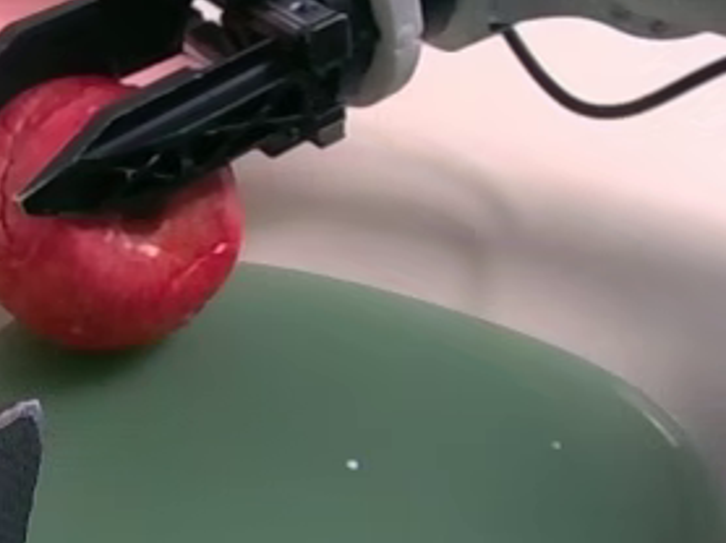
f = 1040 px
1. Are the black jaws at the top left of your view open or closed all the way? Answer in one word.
Open
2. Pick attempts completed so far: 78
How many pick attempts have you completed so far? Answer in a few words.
78 pick attempts
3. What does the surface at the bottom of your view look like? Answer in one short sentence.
It is a smooth, glossy green surface with a curved edge.
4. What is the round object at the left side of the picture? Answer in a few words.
A red apple, possibly a toy
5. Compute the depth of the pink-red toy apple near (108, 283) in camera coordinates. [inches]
10.2
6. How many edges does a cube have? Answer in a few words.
Twelve edges
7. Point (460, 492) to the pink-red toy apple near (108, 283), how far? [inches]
4.1
